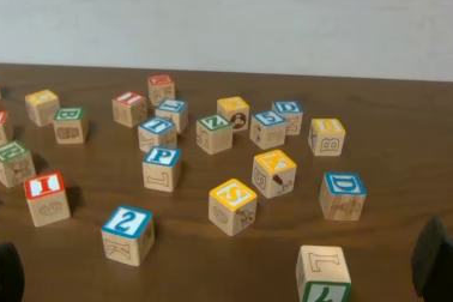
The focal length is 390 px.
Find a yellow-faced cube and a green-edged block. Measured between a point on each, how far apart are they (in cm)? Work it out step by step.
Yellow-faced cube: at (231, 198), depth ~ 31.1 cm
Green-edged block: at (327, 294), depth ~ 25.4 cm
Gap across the image ~ 8.1 cm
Depth gap = 31.1 - 25.4 = 5.7 cm
Distance = sqrt(gap across the image**2 + depth gap**2) = sqrt(8.1**2 + 5.7**2) = 9.9 cm
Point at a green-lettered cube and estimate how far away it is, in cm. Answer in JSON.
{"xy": [321, 266], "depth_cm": 25.5}
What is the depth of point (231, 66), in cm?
60.7
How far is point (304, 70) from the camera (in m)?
0.603
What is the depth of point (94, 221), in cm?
33.2
